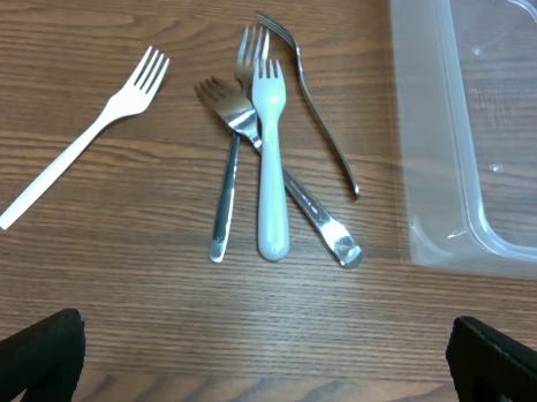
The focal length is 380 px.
From the end effector fingertips to the white plastic fork seen at (x=269, y=83) it is 22.5 centimetres.
Distance from the claw tips to the metal fork seen at (x=265, y=21) is estimated at 30.5 centimetres.
Right now, the thin metal handle seen at (x=222, y=222) is 17.6 centimetres from the gripper tips.
